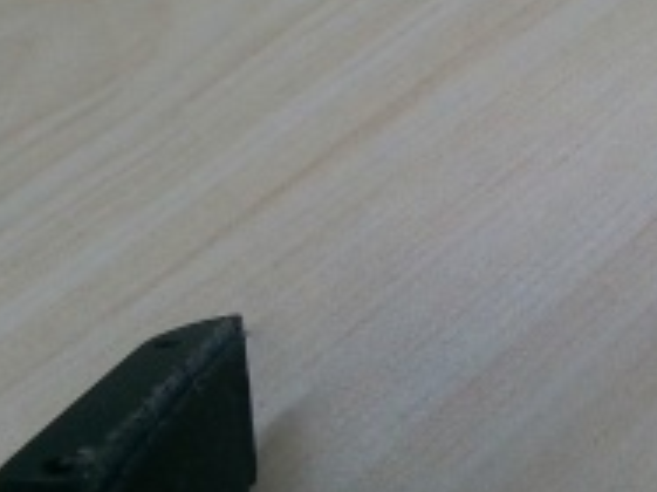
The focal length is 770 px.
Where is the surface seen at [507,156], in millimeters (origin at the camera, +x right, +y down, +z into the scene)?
(31, -15, 129)

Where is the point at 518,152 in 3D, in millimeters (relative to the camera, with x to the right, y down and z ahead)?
(33, -16, 129)

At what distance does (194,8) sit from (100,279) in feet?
0.201

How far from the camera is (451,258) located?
0.395 feet

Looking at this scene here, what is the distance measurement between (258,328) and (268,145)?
35mm

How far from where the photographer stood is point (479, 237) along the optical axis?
0.122m

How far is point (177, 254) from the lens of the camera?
0.425ft

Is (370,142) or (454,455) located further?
(370,142)

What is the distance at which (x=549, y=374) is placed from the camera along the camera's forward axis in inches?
4.21

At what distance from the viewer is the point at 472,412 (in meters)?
0.106

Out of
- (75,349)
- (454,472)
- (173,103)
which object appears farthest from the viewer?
(173,103)

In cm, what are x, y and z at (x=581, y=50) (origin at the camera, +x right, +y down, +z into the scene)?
(4.7, -3.7, 14.0)

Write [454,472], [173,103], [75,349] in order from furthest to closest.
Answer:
[173,103] > [75,349] > [454,472]

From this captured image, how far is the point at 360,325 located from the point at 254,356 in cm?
1.6

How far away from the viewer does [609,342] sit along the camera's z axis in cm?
10.8

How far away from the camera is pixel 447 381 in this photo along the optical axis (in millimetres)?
109

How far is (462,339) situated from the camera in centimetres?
11.3

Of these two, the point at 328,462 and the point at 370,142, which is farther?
the point at 370,142

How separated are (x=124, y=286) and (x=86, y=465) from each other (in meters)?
0.064

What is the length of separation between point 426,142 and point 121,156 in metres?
0.053

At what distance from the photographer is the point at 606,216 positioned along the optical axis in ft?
0.393

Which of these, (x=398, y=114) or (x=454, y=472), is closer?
(x=454, y=472)

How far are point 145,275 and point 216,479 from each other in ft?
0.168
